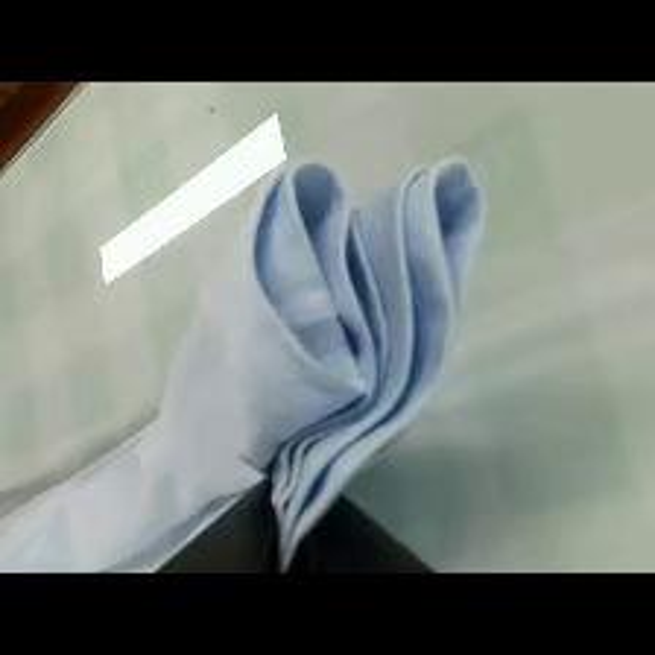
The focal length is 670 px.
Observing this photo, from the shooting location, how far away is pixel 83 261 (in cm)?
35.1

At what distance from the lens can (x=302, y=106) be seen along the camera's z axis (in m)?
0.25

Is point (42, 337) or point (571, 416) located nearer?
point (571, 416)

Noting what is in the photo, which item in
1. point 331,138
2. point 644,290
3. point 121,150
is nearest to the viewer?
point 644,290

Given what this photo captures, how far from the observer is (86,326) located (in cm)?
35.0

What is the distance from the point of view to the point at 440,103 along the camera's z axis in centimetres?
21.2

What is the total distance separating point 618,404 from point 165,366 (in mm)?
192

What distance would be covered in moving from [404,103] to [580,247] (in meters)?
0.08

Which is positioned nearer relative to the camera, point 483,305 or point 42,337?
point 483,305

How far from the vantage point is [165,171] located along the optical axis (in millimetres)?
306

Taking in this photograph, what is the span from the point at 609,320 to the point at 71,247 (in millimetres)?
273

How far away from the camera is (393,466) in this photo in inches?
8.99

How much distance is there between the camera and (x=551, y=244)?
0.19m

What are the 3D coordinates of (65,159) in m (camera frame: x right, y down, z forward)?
(-0.118, -0.111, 0.362)

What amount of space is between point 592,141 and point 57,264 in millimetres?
279

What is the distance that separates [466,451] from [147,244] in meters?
0.18

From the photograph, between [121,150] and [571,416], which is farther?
[121,150]

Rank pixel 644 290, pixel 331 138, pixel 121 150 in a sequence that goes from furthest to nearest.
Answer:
1. pixel 121 150
2. pixel 331 138
3. pixel 644 290

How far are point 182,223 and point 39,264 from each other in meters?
0.13

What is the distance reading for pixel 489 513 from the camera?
0.679 feet

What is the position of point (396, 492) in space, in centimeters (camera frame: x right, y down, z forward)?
(3.8, 4.3, 22.8)

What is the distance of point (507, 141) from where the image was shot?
0.20m

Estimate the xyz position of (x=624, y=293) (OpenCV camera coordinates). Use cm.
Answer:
(9.1, -1.9, 18.0)
